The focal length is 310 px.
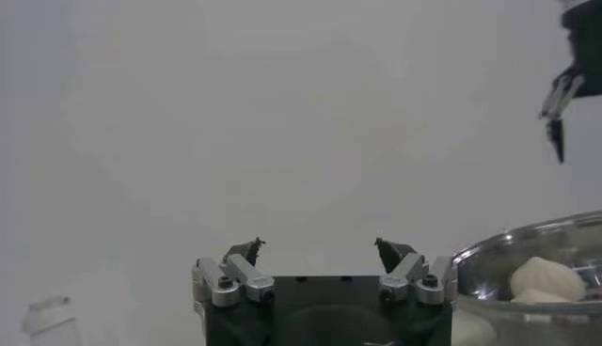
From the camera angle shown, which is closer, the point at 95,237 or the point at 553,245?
the point at 553,245

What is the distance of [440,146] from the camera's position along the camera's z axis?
0.654 m

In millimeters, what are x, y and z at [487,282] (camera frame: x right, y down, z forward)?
(273, 159, 452)

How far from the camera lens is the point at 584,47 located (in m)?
0.362

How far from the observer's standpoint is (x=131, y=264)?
2.004ft

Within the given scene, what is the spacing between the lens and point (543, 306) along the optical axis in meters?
0.256

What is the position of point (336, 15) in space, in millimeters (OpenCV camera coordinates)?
(72, -337, 654)

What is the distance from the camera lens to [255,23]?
0.637 m

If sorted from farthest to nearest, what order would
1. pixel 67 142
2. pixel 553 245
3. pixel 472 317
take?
pixel 67 142 → pixel 553 245 → pixel 472 317

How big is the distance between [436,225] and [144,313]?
24.45 inches

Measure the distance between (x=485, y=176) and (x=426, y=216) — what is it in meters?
0.155

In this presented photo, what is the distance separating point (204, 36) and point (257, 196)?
1.129ft

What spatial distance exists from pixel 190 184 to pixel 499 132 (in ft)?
2.165

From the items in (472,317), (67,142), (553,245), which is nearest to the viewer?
(472,317)

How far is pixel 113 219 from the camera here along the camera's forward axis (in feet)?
1.994

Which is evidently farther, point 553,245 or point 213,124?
point 213,124

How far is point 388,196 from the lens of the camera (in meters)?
0.642

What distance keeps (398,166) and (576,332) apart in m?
0.427

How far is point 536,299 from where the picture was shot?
1.038 ft

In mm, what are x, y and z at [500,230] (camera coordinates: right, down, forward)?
(417, 119, 644)

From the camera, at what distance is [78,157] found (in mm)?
602

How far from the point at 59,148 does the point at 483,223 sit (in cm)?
86.9
